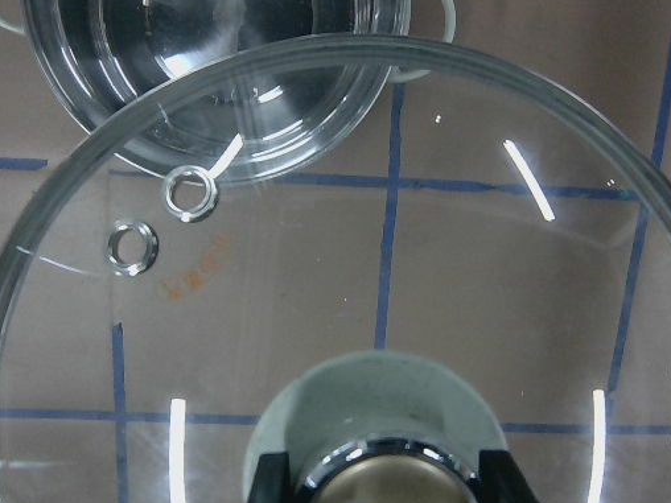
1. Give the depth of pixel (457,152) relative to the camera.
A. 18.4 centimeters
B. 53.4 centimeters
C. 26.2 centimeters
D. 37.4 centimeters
B. 53.4 centimeters
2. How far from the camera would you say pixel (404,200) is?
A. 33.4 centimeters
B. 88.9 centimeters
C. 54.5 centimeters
C. 54.5 centimeters
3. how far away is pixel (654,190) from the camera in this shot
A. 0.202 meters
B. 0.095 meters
A. 0.202 meters
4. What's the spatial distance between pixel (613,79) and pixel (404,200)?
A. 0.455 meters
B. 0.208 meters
B. 0.208 meters
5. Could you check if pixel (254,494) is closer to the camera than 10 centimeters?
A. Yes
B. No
B. No
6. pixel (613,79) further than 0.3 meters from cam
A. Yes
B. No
A. Yes
